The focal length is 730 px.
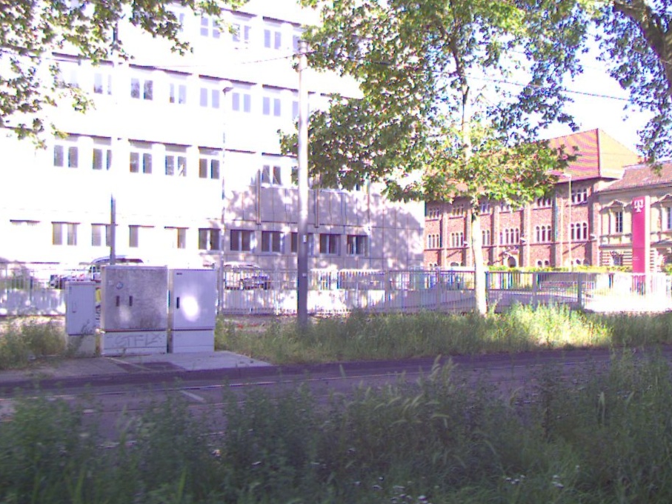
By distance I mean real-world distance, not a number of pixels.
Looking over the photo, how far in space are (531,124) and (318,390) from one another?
13.3 m

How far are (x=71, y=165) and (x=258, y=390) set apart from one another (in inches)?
1530

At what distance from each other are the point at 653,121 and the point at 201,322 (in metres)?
21.8

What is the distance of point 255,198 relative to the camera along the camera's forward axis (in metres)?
50.8

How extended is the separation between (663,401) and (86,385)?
7.34 meters

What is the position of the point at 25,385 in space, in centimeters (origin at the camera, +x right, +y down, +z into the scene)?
(-417, 172, 962)

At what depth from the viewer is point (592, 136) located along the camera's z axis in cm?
7781

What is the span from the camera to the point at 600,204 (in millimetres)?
71878

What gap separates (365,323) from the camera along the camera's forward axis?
14571 millimetres

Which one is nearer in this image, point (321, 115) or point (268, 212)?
point (321, 115)

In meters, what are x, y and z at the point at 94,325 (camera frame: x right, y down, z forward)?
(-4.49, 1.31, 13.38)

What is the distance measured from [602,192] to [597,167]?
7.82ft

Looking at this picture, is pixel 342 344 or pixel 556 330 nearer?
pixel 342 344

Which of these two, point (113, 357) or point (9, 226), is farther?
point (9, 226)

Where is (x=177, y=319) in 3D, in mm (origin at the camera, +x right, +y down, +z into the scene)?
(-2899, 1170, 13163)

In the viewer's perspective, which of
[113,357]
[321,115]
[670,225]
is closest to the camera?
[113,357]

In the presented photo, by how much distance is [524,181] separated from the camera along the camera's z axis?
18.6 metres

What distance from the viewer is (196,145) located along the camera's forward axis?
160 feet

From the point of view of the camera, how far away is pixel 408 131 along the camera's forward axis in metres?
17.5

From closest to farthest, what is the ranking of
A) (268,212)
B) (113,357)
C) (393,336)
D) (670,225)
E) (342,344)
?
(113,357) < (342,344) < (393,336) < (268,212) < (670,225)

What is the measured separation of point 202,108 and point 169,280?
37600 millimetres

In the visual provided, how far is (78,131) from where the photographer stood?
44.9m

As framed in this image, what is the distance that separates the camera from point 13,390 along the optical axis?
9.25 m
